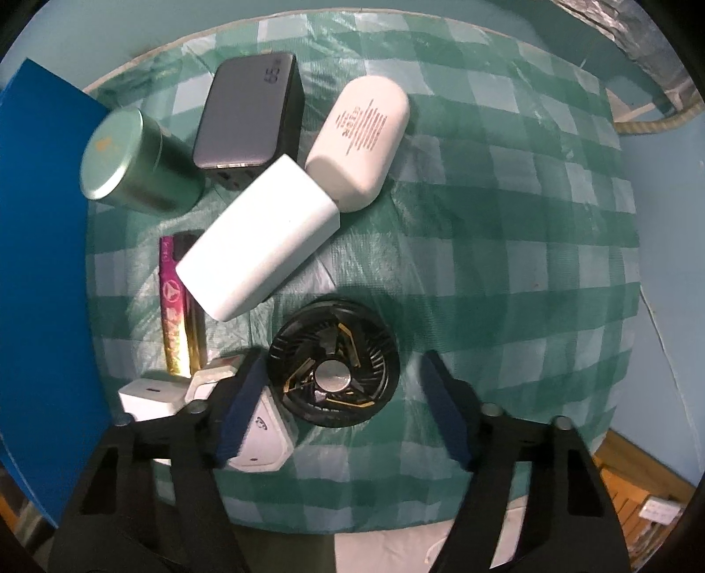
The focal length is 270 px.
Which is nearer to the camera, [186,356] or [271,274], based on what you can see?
[271,274]

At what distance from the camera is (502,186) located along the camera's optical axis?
0.429 feet

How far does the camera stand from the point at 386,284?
13.5 centimetres

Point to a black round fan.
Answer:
[333, 363]

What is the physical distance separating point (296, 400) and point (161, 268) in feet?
0.329

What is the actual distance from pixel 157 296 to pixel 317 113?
0.464ft

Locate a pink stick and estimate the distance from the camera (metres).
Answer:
[174, 303], 0.127 metres

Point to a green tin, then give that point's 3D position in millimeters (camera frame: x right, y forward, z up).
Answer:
[128, 162], at (-81, 72, 46)

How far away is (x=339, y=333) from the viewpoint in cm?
11.0

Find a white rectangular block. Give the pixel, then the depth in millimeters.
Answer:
(260,238), 85 millimeters

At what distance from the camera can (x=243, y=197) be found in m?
0.085

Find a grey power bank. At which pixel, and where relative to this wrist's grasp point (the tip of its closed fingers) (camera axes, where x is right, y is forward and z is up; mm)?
[248,117], offset (-40, -35, 107)

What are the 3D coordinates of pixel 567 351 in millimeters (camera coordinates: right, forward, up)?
(158, 137, -47)

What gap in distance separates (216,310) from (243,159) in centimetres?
6.0

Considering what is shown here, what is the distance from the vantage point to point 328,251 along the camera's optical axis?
13.5cm

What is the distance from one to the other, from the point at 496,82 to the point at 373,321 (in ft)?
0.591

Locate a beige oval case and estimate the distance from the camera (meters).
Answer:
(359, 147), 0.106 meters

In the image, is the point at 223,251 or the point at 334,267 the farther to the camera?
the point at 334,267

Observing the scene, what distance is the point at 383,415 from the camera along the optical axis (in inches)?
5.50

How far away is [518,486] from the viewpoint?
142mm

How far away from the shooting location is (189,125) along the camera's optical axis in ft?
0.426

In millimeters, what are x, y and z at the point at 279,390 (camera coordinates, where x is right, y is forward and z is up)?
(-28, 114, -47)
